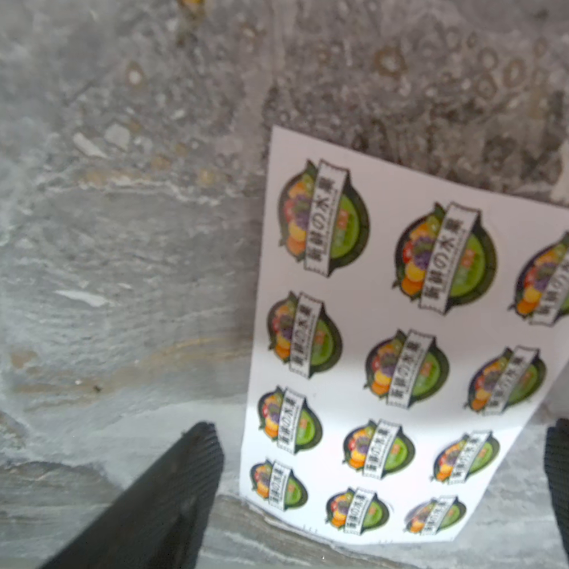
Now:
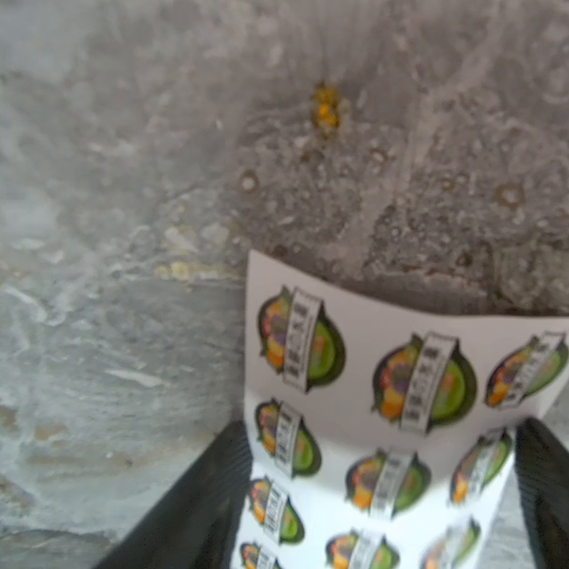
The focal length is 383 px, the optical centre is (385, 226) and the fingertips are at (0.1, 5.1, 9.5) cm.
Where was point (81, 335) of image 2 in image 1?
[26, 255]
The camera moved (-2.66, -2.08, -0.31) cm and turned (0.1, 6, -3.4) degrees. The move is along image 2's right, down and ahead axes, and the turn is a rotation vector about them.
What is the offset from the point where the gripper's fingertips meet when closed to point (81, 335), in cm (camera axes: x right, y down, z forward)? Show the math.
In image 1: (26, 255)
Lens distortion: small
Corrected for the turn = (26, 255) rotated by (-0.1, -6, 3.4) degrees = (-59, 234)
Disparity in x = -59 − 81 = -140 px
Pixels from centre = -59 − 385 = -444 px
Depth = (focal length × move right − pixels from centre × move ahead) ÷ disparity = (383 × (-2.66) − (-444) × (-0.31)) ÷ (-140) = (-1018.78 − 137.64) ÷ (-140) = -1156.42 ÷ (-140) = 8.3 cm
Right of the camera ≈ -6.6 cm
Down from the camera ≈ 2.2 cm
Offset = (right, down, depth) − fingertips = (-6.6, 2.2, 8.3) − (0.1, 5.1, 9.5) = (-6.7, -2.9, -1.2) cm
Would closing now pinch that exact spot? no
